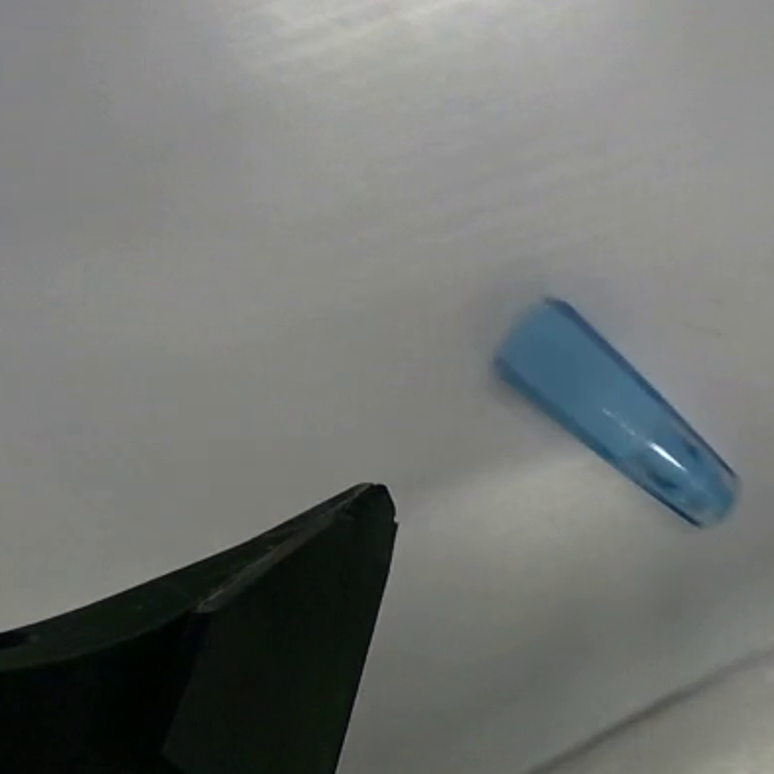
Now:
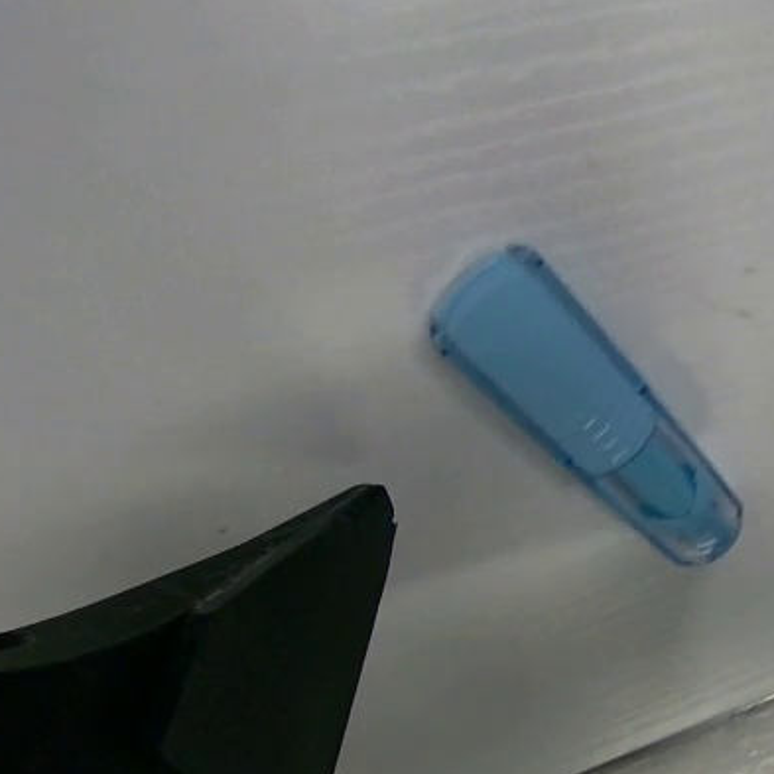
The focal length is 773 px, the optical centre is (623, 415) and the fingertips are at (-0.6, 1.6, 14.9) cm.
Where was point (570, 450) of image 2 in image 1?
[603, 441]
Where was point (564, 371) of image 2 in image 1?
[593, 384]
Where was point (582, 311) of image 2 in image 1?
[602, 340]
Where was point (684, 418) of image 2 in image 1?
[684, 411]
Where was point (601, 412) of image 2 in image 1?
[623, 412]
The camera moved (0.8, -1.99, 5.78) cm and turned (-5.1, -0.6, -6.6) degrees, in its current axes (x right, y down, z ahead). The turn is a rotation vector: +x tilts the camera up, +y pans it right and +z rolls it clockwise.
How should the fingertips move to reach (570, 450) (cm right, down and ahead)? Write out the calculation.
In image 1: (603, 441)
Lens distortion: small
Without the rotation = (603, 441) rotated by (5.1, 0.6, 6.6) degrees = (612, 370)
Shift in y = 370 − 450 = -80 px
Pixels from centre = 370 − 415 = -45 px
Depth = (focal length × move down − pixels from centre × move ahead) ÷ shift = (773 × (-1.99) − (-45) × 5.78) ÷ (-80) = (-1538.27 − (-260.1)) ÷ (-80) = -1278.17 ÷ (-80) = 16.0 cm
Right of the camera = (x − centre x) × depth ÷ focal length = (570 − 623) × 16.0 ÷ 773 = -1.1 cm
Down from the camera = (y − centre y) × depth ÷ focal length = (450 − 415) × 16.0 ÷ 773 = 0.7 cm
Offset = (right, down, depth) − fingertips = (-1.1, 0.7, 16.0) − (-0.6, 1.6, 14.9) = (-0.5, -0.9, 1.1) cm
Is that point where the fingertips would close? maybe
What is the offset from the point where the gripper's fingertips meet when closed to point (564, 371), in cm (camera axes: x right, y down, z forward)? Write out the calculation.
In image 1: (593, 384)
Lens distortion: small
Without the rotation = (593, 384) rotated by (5.1, 0.6, 6.6) degrees = (609, 312)
Shift in y = 312 − 371 = -59 px
Pixels from centre = 312 − 415 = -103 px
Depth = (focal length × move down − pixels from centre × move ahead) ÷ shift = (773 × (-1.99) − (-103) × 5.78) ÷ (-59) = (-1538.27 − (-595.34)) ÷ (-59) = -942.93 ÷ (-59) = 16.0 cm
Right of the camera = (x − centre x) × depth ÷ focal length = (564 − 623) × 16.0 ÷ 773 = -1.2 cm
Down from the camera = (y − centre y) × depth ÷ focal length = (371 − 415) × 16.0 ÷ 773 = -0.9 cm
Offset = (right, down, depth) − fingertips = (-1.2, -0.9, 16.0) − (-0.6, 1.6, 14.9) = (-0.6, -2.5, 1.1) cm
Is that point where the fingertips would close? no
